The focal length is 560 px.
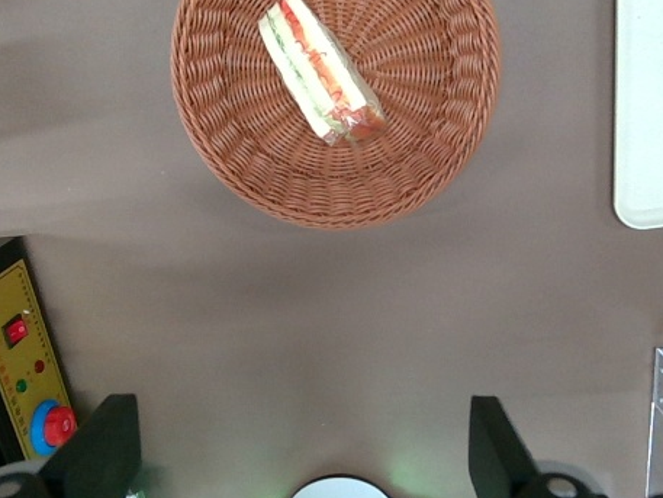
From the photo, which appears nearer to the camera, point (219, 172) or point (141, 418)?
point (219, 172)

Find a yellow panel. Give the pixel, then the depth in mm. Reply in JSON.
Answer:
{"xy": [15, 349], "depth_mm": 599}

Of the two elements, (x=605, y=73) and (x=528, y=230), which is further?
(x=528, y=230)

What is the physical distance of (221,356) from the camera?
67.1 centimetres

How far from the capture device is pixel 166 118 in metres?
0.571

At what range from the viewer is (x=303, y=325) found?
0.652 m

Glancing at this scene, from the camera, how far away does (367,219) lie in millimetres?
547

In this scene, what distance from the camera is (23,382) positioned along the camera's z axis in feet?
2.006

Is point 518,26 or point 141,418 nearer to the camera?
point 518,26

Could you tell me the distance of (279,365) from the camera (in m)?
0.673

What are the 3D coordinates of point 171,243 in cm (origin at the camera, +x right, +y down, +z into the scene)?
(-17.4, -0.7, 62.1)

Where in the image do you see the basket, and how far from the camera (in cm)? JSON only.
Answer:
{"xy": [427, 129], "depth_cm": 54.9}

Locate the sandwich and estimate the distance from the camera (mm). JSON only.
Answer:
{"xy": [319, 71], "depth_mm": 450}

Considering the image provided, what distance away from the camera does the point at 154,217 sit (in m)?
0.611

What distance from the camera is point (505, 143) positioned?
565 mm

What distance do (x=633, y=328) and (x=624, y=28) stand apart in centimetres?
33.2

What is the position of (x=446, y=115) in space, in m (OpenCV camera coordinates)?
(0.111, -0.130, 0.537)

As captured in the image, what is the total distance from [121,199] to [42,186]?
8.4cm

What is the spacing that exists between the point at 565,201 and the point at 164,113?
0.425m

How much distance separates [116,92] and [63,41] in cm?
6.8
